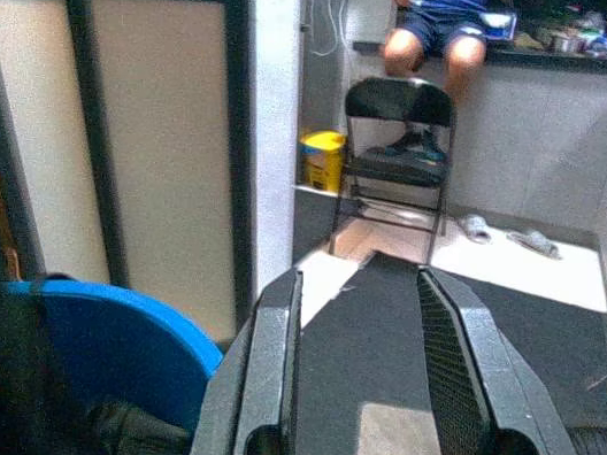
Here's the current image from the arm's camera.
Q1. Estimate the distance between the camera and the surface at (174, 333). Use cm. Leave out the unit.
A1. 31.6

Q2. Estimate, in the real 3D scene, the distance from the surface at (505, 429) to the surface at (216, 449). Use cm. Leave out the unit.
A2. 4.1

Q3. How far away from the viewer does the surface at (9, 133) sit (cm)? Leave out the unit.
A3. 72.7

